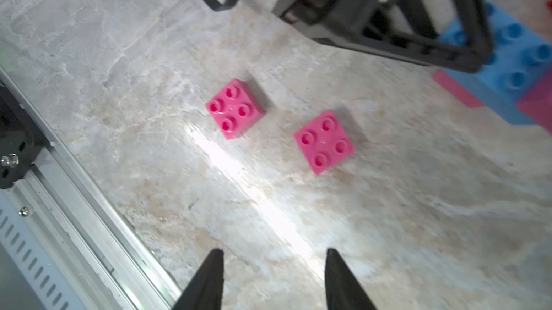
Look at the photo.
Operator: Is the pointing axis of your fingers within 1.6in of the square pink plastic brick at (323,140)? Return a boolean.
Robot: true
